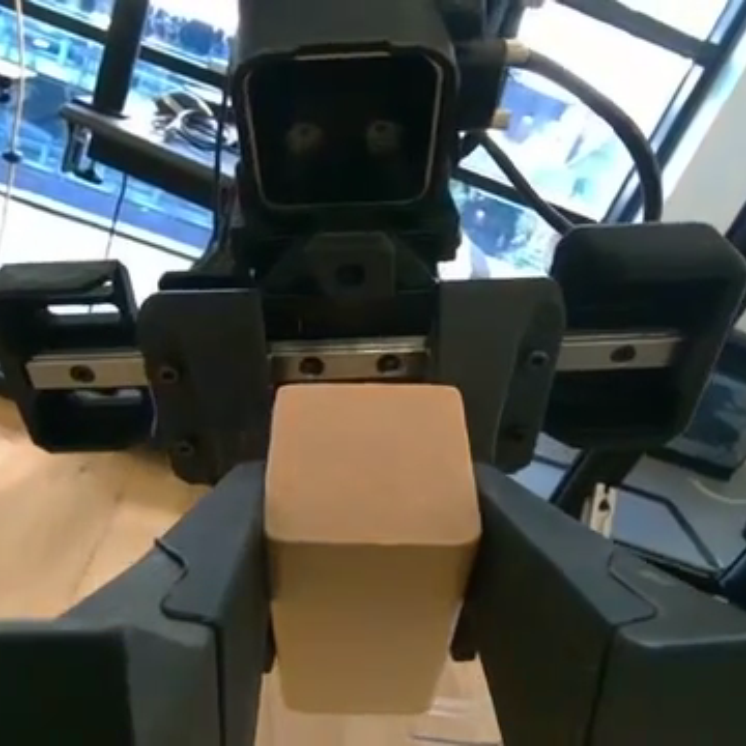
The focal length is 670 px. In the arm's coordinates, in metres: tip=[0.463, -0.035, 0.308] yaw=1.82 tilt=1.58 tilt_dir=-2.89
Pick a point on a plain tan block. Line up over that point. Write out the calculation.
Plain tan block: at (371, 477)
Where the gripper would land: (366, 495)
Gap right in the picture ~ -0.004 m
Gap up in the picture ~ -0.012 m, after correcting for the viewing angle (in raw pixels, the point is above the landing spot)
Picture right, in the arm's axes = (cos(yaw), sin(yaw)) = (cos(1.82), sin(1.82)) = (-0.247, 0.969)
Picture up, in the arm's axes = (-sin(yaw), cos(yaw)) = (-0.969, -0.247)
Move = gap right * picture right + gap up * picture up = -0.004 * (-0.247, 0.969) + (-0.012) * (-0.969, -0.247) = (0.013, -0.001) m
Goal = tip + move = (0.463, -0.035) + (0.013, -0.001) = (0.476, -0.036) m
Distance to move = sqrt(0.013**2 + (-0.001)**2) = 0.013 m
Lined up already (within 0.02 m)? 0.013 < 0.02, so yes
